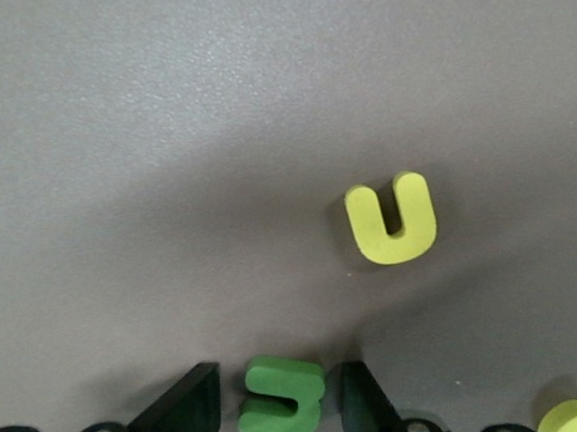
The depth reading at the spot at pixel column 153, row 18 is 13.3 centimetres.
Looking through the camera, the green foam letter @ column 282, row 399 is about 15.1 centimetres away.
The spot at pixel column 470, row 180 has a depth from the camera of 14.0 centimetres.
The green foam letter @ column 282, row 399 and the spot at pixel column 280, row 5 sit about 11.6 centimetres from each other.
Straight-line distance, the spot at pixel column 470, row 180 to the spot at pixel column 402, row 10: 5.2 centimetres.
